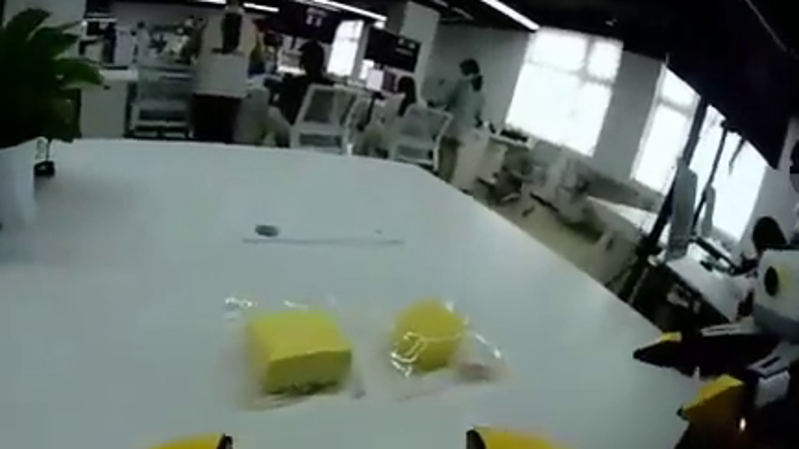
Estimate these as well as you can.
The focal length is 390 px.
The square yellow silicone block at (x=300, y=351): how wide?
approximately 9.1 cm
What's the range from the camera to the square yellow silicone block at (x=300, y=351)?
approximately 33.8 cm
